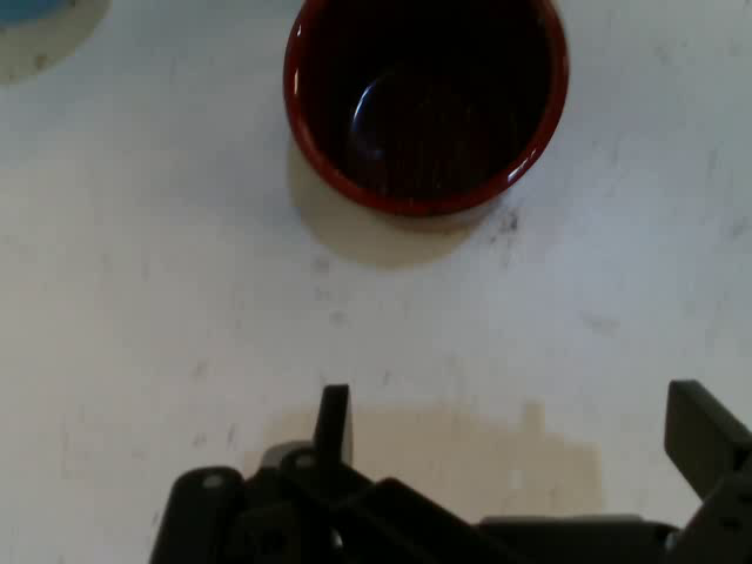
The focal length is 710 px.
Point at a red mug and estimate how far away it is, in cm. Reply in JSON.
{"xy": [424, 105], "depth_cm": 33.4}
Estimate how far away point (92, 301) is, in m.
0.355
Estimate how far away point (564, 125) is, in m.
0.332
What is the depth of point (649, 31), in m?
0.331
